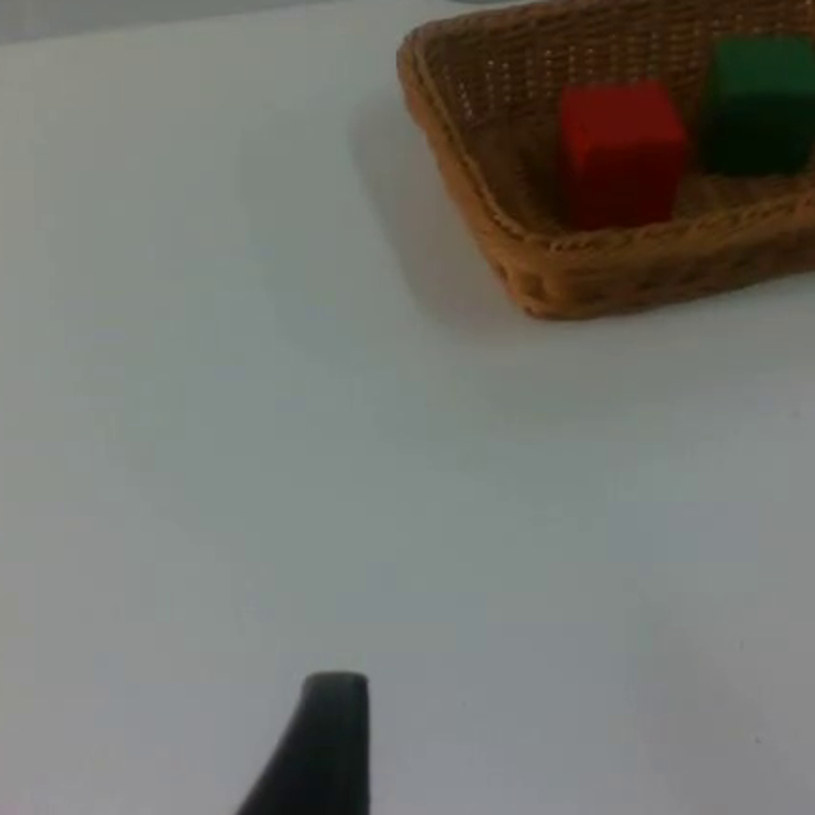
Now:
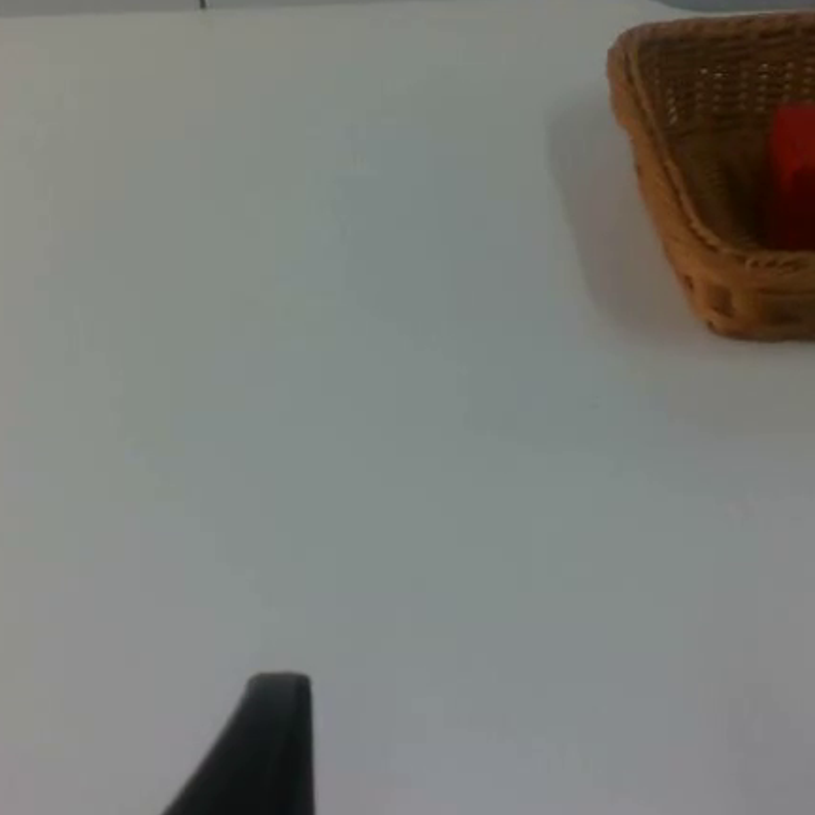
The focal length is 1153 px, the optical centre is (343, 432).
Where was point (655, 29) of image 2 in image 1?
[439, 26]
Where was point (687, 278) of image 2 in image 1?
[500, 267]
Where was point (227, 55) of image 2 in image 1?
[17, 91]
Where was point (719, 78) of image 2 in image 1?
[507, 68]
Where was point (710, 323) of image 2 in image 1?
[527, 309]
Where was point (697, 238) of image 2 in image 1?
[501, 229]
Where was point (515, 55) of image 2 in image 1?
[311, 64]
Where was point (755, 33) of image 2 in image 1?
[534, 21]
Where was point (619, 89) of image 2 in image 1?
[411, 89]
